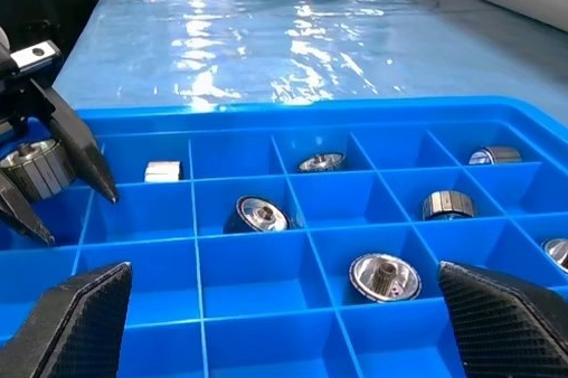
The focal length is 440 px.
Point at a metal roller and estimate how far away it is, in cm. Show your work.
Pixel: (39, 168)
Edges: (21, 144), (57, 192)
Apparent size = √((57 - 21)² + (192 - 144)²) = 60 px
True size ≈ 2.8 cm
Distance from the camera = focal length · true size / apparent size = 440 · 2.8 / 60 = 20.5 cm
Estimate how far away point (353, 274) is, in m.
0.207
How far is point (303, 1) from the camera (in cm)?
72.4
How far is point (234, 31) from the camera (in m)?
0.595
